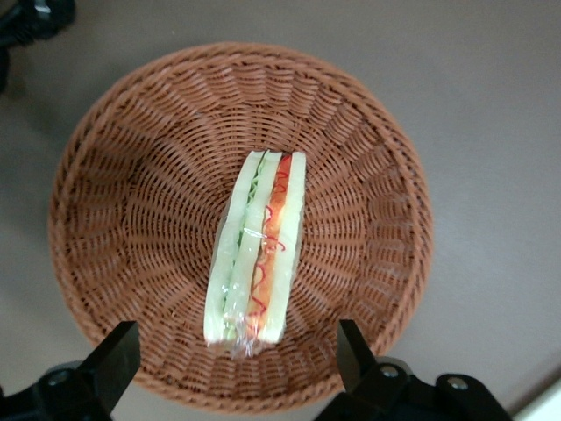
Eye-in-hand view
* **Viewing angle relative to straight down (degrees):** 9
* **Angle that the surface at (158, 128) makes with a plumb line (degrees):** 33
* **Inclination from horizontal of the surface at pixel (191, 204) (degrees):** 2
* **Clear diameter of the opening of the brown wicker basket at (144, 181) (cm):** 27
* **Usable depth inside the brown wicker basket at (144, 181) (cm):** 5
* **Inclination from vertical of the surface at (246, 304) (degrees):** 49
